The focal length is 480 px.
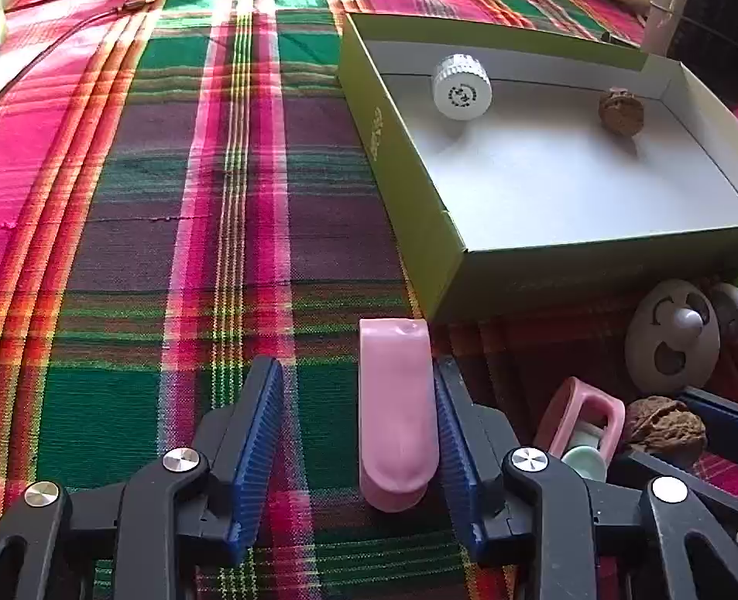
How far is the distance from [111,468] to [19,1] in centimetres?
38.1

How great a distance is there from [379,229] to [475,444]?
0.096m

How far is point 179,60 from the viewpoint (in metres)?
0.209

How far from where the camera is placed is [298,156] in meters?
0.180

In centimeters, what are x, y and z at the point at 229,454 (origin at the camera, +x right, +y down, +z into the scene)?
(-2.6, 3.0, 8.5)

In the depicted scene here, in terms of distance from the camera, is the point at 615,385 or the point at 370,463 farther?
the point at 615,385

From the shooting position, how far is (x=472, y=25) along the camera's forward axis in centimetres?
20.7

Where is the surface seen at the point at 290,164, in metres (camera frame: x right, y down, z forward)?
(-0.030, -0.052, 0.176)

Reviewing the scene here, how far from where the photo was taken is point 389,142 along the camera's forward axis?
0.156 meters

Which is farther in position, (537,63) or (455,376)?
(537,63)

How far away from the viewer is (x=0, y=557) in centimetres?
5.0

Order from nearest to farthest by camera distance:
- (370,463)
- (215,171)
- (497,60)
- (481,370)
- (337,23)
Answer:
1. (370,463)
2. (481,370)
3. (215,171)
4. (497,60)
5. (337,23)

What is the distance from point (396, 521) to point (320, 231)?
9.6 cm

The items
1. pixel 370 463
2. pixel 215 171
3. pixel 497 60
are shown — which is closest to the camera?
pixel 370 463

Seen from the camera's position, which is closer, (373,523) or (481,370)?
(373,523)

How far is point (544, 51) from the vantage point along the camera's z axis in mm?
227

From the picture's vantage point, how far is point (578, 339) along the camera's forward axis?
0.503 feet

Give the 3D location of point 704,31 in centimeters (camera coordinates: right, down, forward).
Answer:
(25.6, -19.1, 24.9)

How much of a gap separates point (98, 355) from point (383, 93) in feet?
0.417

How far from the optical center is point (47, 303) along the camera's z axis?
12.9 cm

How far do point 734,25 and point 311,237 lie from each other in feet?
1.168

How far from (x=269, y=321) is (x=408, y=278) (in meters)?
0.047

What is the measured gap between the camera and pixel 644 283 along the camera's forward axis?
0.535 ft
